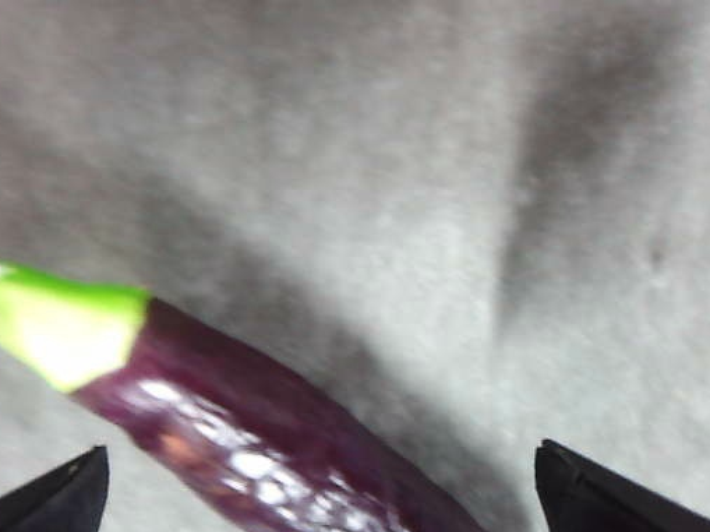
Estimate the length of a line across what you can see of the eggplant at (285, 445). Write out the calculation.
Physical span ≈ 3.3 cm
Endpoints: (228, 518), (325, 396)
Span in the image = sqrt((325 - 228)^2 + (518 - 396)^2) = 156 px
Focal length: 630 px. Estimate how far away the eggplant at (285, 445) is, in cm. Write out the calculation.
Depth = focal length * physical span / span in the image = 630 * 3.3 / 156 = 13.3 cm
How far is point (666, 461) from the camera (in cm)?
19.0
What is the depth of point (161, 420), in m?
0.124
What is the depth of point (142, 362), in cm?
12.1
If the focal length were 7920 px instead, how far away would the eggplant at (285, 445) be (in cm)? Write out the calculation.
Depth = focal length * physical span / span in the image = 7920 * 3.3 / 156 = 167.5 cm
